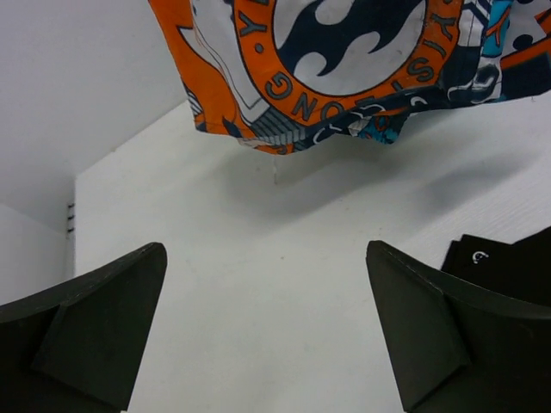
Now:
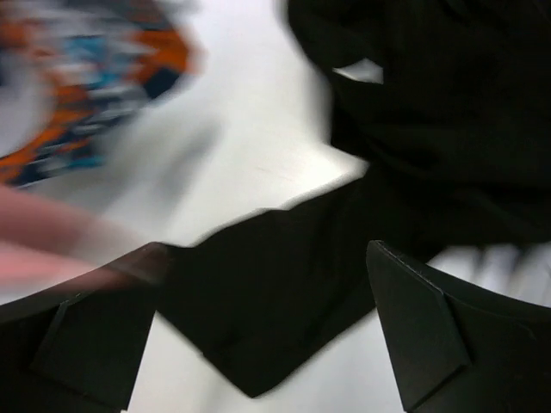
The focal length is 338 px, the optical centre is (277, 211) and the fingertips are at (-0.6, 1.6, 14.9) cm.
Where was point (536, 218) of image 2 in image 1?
out of view
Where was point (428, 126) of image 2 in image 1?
out of view
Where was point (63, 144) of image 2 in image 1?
[379, 106]
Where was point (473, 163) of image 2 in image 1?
out of view
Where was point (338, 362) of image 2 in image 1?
out of view
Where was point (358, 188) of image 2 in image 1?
out of view
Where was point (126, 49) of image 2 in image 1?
[520, 27]
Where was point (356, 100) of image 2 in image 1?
out of view
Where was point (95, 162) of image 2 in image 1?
[386, 137]
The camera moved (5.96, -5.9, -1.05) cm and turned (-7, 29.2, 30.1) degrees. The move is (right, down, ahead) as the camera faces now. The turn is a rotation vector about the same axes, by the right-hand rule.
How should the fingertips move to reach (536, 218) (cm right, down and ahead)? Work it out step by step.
Same point in image 1: out of view, so can't triangulate
Depth by eye ≈ 24.6 cm
Right of the camera ≈ 19.2 cm
Down from the camera ≈ 0.5 cm
From the fingertips = (right, down, depth) − fingertips = (19.2, 0.5, 24.6) − (-0.6, 1.6, 14.9) = (19.8, -1.1, 9.7) cm
Between the fingers? no
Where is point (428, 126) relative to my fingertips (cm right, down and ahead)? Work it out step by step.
Same point in image 1: out of view, so can't triangulate
Depth by eye ≈ 26.8 cm
Right of the camera = (x − centre x) × depth ÷ focal length = (428 − 277) × 26.8 ÷ 338 = 12.0 cm
Down from the camera = (y − centre y) × depth ÷ focal length = (126 − 211) × 26.8 ÷ 338 = -6.7 cm
From the fingertips = (right, down, depth) − fingertips = (12.0, -6.7, 26.8) − (-0.6, 1.6, 14.9) = (12.6, -8.3, 11.9) cm
Between the fingers? no
